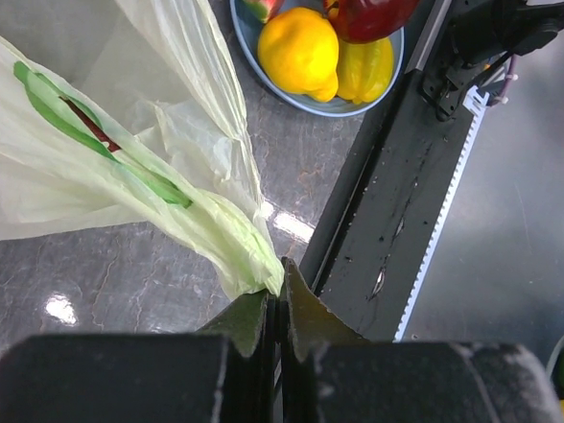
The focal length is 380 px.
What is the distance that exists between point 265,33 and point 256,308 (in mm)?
295

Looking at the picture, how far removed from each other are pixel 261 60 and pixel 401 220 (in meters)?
0.237

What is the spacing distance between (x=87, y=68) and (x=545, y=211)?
2.081 ft

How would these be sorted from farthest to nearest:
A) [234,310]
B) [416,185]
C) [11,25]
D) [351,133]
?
[416,185] > [351,133] > [11,25] > [234,310]

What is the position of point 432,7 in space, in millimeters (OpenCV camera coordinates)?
(196, -267, 492)

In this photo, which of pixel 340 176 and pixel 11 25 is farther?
pixel 340 176

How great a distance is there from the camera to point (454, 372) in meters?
0.031

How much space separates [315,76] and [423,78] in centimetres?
20.6

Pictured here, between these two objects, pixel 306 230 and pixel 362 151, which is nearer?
pixel 306 230

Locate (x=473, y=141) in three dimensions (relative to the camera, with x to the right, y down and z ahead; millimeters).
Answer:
(256, -94, 503)

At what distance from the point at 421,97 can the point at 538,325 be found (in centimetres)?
39.1

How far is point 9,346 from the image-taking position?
271 millimetres

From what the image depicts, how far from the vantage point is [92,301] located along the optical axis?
29.7 cm

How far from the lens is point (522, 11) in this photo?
1.249ft

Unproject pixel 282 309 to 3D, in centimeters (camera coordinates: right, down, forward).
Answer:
(0.0, 2.6, 9.9)

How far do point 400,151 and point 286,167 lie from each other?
0.504ft

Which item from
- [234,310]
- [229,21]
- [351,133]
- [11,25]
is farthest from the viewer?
[351,133]

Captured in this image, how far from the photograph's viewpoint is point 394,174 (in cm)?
44.0

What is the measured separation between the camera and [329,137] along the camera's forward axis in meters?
0.402

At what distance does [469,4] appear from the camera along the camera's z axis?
49.5cm

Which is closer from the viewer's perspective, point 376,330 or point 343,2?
point 343,2

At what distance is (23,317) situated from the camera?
10.87 inches

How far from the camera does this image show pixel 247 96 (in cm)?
36.2
